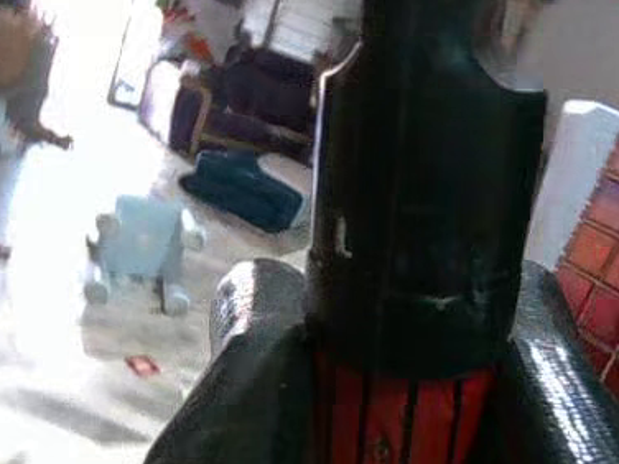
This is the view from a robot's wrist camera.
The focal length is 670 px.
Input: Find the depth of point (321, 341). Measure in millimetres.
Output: That's 70 mm.
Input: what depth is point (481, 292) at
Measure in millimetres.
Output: The depth is 63 mm.
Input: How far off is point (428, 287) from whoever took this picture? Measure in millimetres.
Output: I'd estimate 64 mm.
